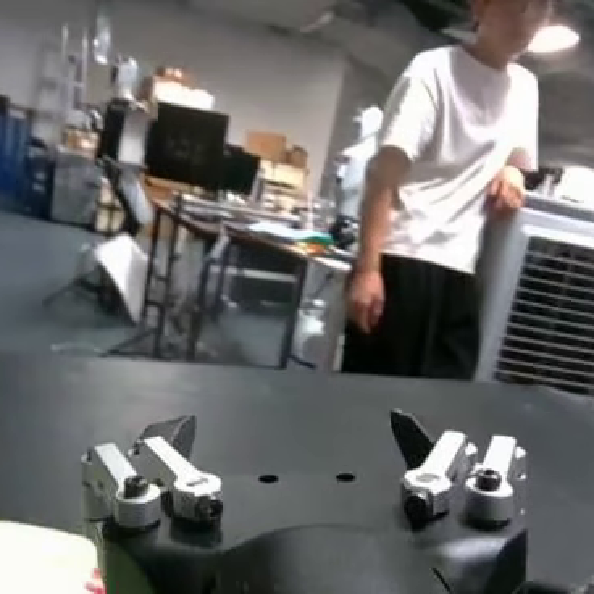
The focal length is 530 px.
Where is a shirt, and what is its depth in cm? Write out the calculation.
Location: (462, 108)
Edge pixels: (429, 260), (478, 61)
Size in the image = sqrt((478 - 429)^2 + (260 - 61)^2) = 205 px
Actual size ≈ 49.8 cm
Depth = focal length * actual size / size in the image = 530 * 49.8 / 205 = 128.8 cm
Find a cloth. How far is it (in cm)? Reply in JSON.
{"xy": [423, 341], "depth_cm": 125.2}
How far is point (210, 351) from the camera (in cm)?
307.4
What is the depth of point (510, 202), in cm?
130.1
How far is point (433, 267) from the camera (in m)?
1.253
